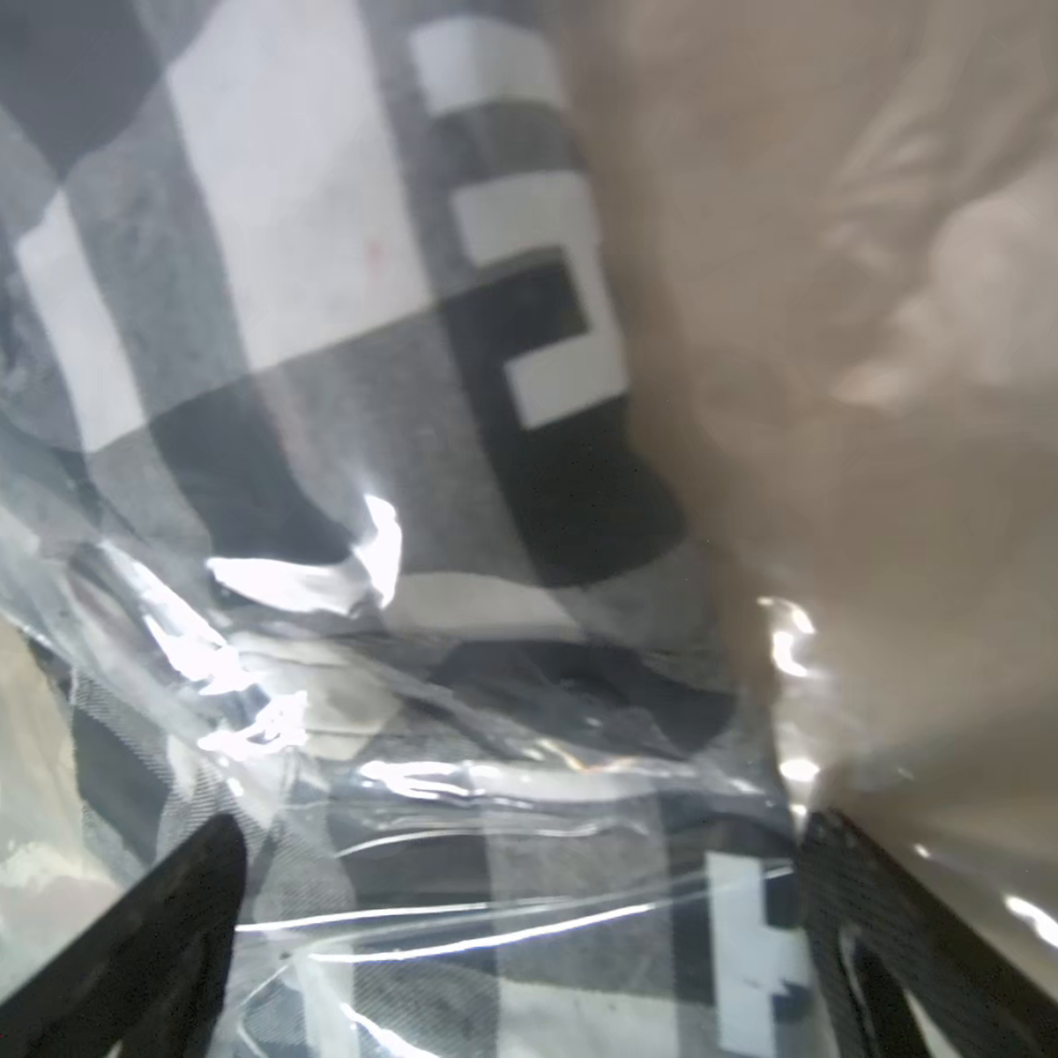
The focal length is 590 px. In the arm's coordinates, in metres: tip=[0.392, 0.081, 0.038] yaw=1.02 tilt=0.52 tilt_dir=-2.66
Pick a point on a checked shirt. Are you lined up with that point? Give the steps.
Checked shirt: pixel (279, 230)
Where the gripper would land: (563, 804)
Gap right in the image ≈ -0.020 m
Gap up in the image ≈ 0.085 m
Image right, in the arm's axes = (cos(yaw), sin(yaw)) = (cos(1.02), sin(1.02)) = (0.523, 0.852)
Image up, in the arm's axes = (-sin(yaw), cos(yaw)) = (-0.852, 0.523)
Move = gap right · image right + gap up · image up = -0.020 · (0.523, 0.852) + 0.085 · (-0.852, 0.523) = (-0.083, 0.027) m
Goal = tip + move = (0.392, 0.081) + (-0.083, 0.027) = (0.309, 0.108) m
Length of the move = √((-0.083)² + 0.027²) = 0.087 m
Lined up (within 0.02 m)? 0.087 ≥ 0.02, so no
